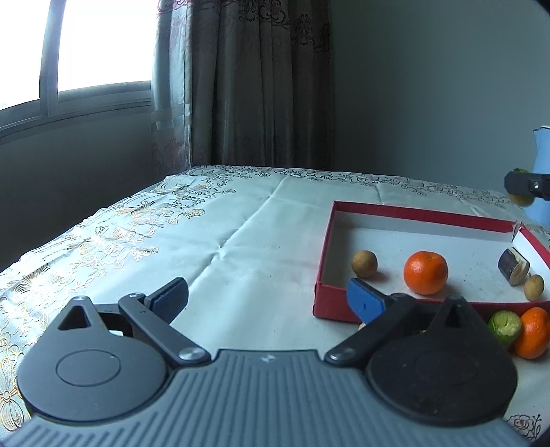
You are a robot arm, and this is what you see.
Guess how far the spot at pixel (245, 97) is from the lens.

79.5 centimeters

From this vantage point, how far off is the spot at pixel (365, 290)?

11.5 centimeters

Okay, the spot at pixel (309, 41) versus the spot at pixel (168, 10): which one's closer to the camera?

the spot at pixel (168, 10)

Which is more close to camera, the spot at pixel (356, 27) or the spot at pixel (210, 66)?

the spot at pixel (210, 66)

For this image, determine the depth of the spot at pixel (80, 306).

7.6 centimeters

